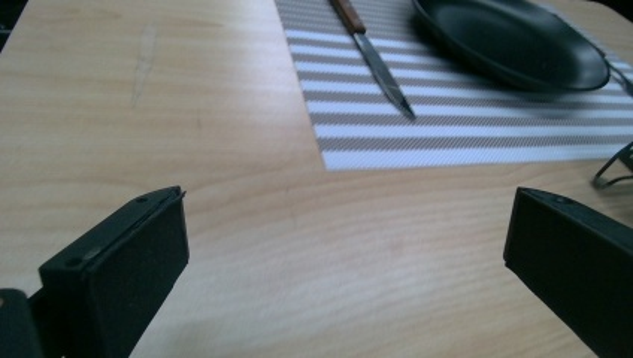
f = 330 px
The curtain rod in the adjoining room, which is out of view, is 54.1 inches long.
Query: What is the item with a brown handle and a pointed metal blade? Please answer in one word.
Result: Knife
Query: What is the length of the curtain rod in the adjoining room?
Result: 54.1 inches
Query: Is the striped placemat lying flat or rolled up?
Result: The striped placemat is lying flat.
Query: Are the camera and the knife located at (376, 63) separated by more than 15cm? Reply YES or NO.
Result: YES.
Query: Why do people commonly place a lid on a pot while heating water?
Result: A lid retains heat, so the water comes to a boil more quickly.
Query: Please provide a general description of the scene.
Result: A light wooden tabletop holds a grey and white patterned mat, on which a piece of cutlery and a dark dish have been placed. Two dark gripper fingers extend into view from the lower left and lower right. Part of a dark, thin-framed object is also visible at the right edge.
